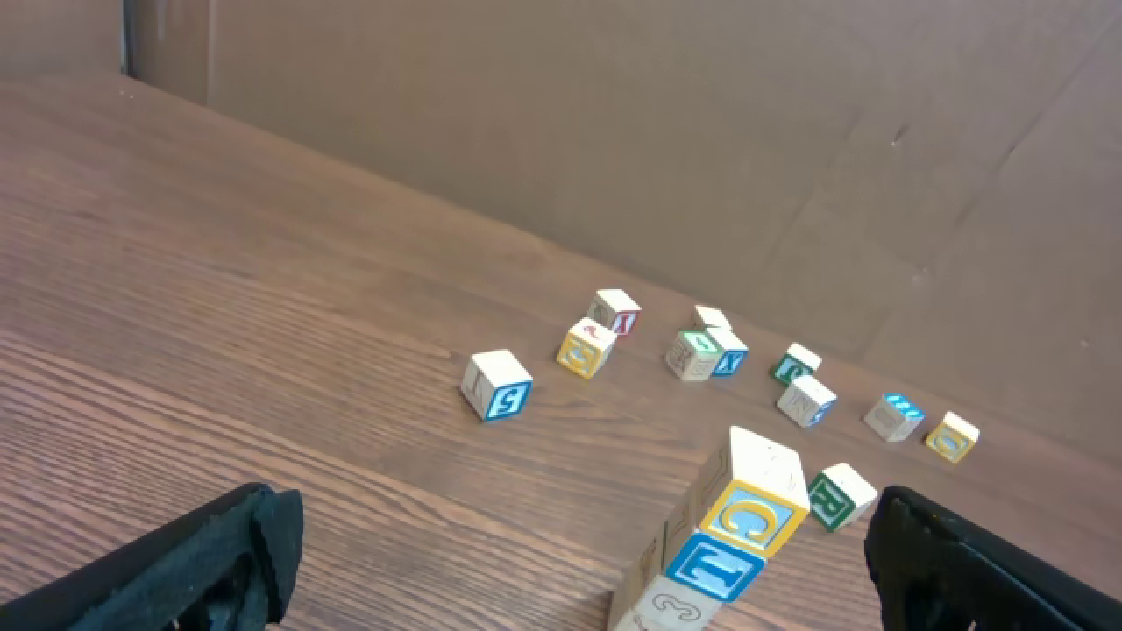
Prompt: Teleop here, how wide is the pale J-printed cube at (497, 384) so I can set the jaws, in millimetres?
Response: 40 millimetres

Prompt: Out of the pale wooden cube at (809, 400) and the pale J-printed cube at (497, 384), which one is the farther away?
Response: the pale wooden cube

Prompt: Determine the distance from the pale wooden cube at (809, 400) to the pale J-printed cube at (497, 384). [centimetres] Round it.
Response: 28 centimetres

